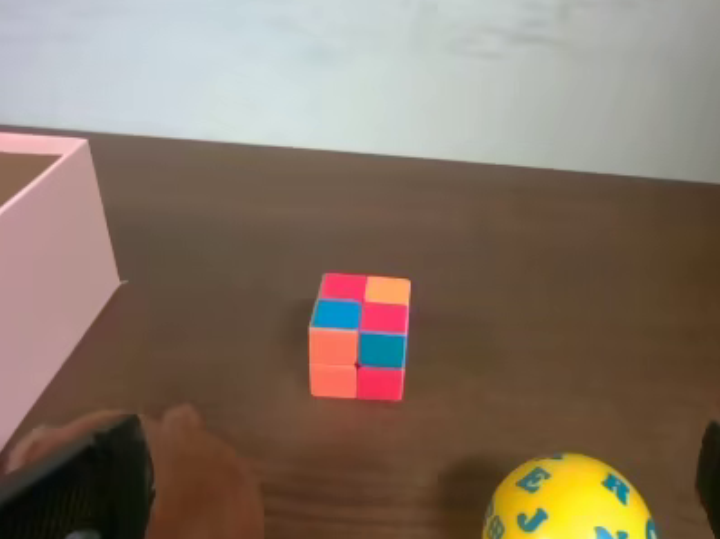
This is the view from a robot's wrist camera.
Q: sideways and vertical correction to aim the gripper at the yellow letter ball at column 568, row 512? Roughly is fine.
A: right 48 mm, then down 105 mm
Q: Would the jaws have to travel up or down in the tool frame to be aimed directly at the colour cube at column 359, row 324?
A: down
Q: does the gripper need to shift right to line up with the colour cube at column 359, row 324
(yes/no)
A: no
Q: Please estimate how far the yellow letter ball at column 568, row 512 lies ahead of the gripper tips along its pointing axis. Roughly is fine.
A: around 75 mm
